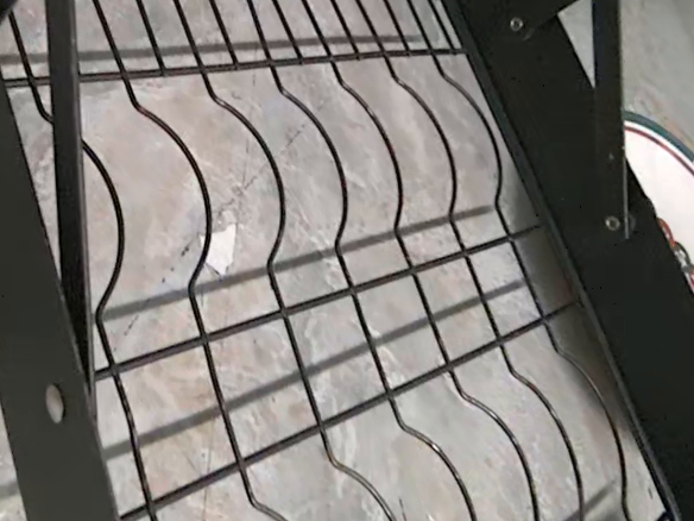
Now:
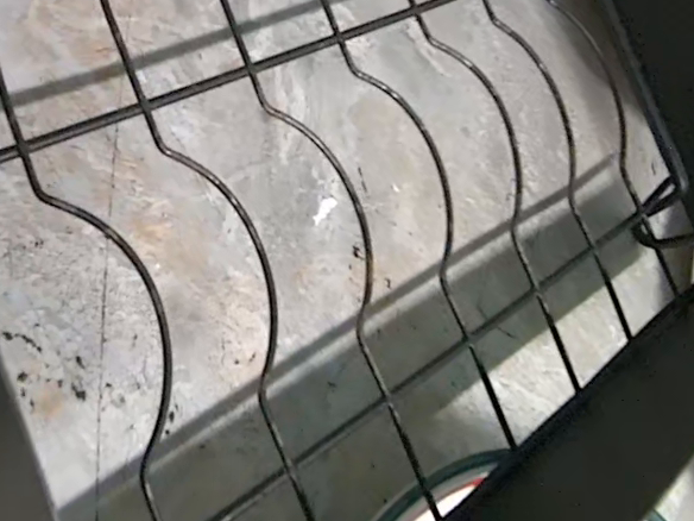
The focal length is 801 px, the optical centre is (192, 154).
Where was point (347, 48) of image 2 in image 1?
[395, 402]
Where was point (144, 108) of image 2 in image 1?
[240, 466]
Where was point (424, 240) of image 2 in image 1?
out of view
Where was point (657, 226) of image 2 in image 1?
out of view
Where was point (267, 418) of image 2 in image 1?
out of view
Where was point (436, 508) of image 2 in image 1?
out of view
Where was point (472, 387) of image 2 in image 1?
out of view
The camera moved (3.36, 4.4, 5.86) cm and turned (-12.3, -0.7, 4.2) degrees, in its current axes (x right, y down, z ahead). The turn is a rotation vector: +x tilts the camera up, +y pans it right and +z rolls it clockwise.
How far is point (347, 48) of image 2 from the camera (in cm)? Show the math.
Match in image 1: (395, 402)
Lens distortion: small, but non-square pixels can throw off triangulation
Depth ≈ 25.3 cm
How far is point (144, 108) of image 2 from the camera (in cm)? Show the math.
Match in image 1: (240, 466)
Lens distortion: small, but non-square pixels can throw off triangulation
Depth ≈ 21.7 cm
